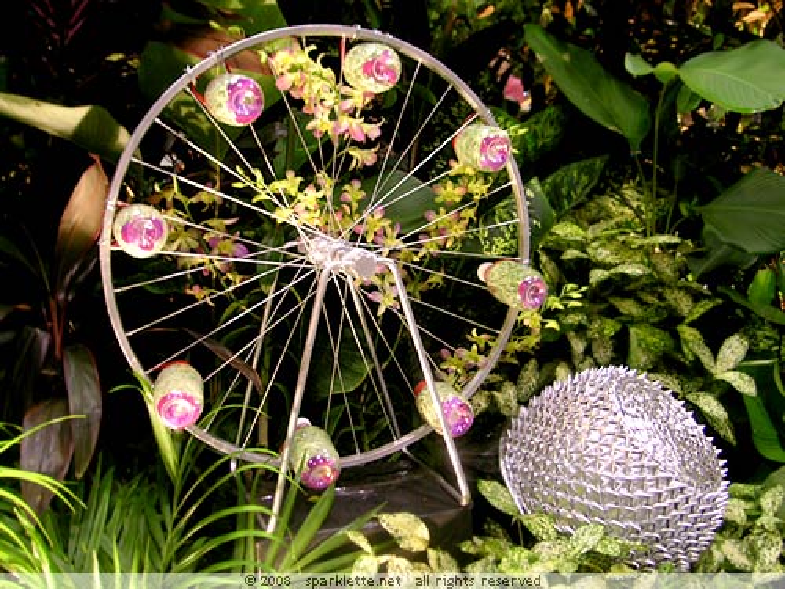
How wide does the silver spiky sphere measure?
0.28 metres
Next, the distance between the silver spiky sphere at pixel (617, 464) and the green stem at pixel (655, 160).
0.69 metres
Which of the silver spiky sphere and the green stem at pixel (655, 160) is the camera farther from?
The green stem
